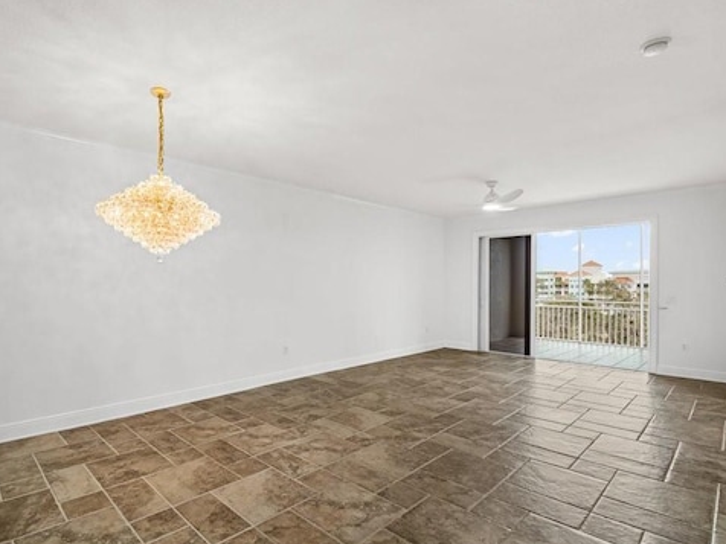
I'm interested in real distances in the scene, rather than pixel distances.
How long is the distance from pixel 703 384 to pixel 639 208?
239cm

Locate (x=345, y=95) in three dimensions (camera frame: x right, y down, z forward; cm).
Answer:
(-14, -119, 282)

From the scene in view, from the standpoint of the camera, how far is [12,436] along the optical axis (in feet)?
9.80

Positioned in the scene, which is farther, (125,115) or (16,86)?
(125,115)

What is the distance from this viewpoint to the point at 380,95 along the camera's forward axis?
2.85 m

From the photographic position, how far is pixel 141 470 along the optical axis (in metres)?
2.64

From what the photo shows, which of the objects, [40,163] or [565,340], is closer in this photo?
[40,163]

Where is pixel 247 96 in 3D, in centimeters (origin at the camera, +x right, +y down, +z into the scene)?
(-80, -119, 277)

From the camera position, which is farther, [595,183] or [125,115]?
[595,183]

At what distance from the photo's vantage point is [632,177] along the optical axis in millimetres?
5274

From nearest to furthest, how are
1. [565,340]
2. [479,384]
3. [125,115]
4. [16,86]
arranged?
[16,86]
[125,115]
[479,384]
[565,340]

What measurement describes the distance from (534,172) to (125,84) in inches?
165

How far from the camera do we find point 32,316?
3.12 m

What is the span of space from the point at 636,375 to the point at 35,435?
6930 millimetres

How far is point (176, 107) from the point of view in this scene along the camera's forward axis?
2.89 meters

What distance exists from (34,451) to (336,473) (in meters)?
2.29

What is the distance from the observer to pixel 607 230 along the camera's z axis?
8.36 metres

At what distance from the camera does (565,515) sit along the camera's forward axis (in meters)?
2.37

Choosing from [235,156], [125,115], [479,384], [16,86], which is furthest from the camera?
[479,384]

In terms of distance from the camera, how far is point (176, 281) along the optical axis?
13.4 feet

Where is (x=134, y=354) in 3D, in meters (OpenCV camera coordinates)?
(-2.21, 0.80, 3.75)

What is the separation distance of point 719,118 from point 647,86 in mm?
1062

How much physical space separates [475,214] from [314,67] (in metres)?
5.71
